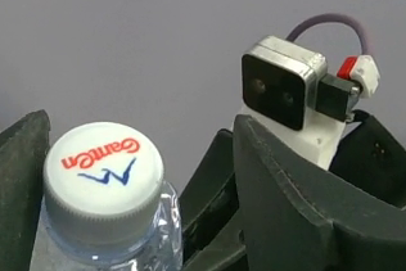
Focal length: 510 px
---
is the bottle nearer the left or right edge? Left
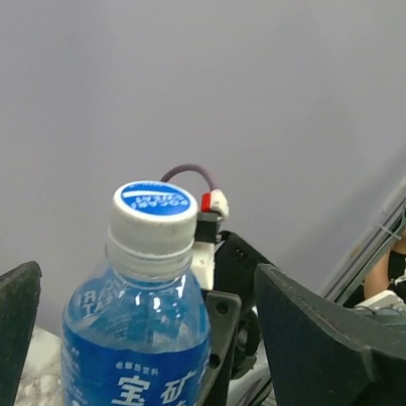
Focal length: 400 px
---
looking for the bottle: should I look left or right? Left
